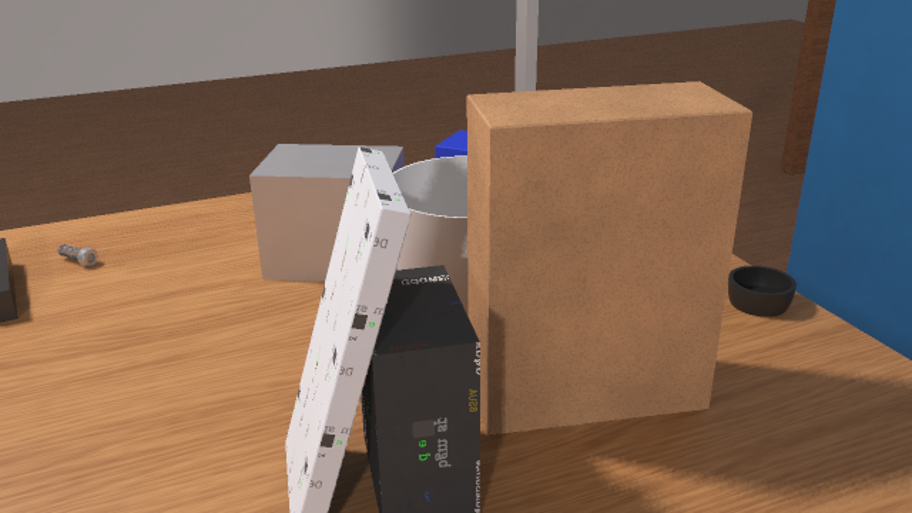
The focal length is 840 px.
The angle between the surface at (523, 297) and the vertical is 0 deg.
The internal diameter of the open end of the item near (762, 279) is 34 millimeters.
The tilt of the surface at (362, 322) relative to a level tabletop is 90 deg.
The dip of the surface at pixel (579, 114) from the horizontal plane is 1 deg.
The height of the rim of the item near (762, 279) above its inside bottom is 12 millimeters.
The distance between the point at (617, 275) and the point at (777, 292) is 189 millimeters.
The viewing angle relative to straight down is 64 deg.
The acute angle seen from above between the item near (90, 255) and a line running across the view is 28 deg.
